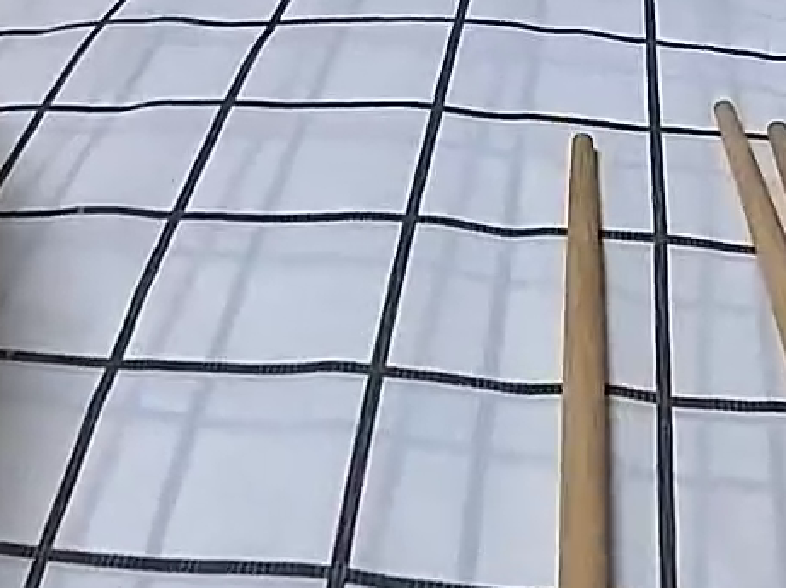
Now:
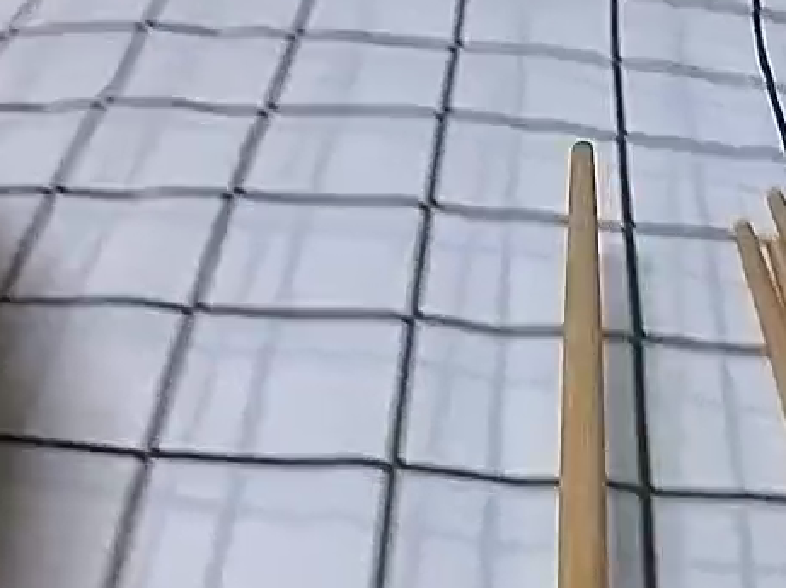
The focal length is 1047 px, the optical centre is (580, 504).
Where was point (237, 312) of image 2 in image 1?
[222, 218]
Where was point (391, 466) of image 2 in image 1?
[375, 371]
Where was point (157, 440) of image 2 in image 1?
[125, 349]
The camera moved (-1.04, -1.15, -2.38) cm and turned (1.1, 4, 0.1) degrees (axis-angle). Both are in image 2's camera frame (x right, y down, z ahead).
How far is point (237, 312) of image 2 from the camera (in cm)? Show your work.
In image 1: (222, 218)
Lens distortion: too large to triangulate
Estimated depth ≈ 20.9 cm
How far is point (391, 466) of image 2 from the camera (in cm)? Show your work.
In image 1: (375, 371)
Lens distortion: small
Corrected for the turn = (375, 371) rotated by (-1.1, -4, -0.1) degrees = (298, 390)
Disparity in x = 298 - 391 = -93 px
Pixels from centre = 298 - 580 = -282 px
Depth = (focal length · move right - pixels from centre · move ahead) / disparity = (1047 · (-1.04) - (-282) · (-2.38)) / (-93) = (-1088.88 - 671.16) / (-93) = -1760.04 / (-93) = 18.9 cm
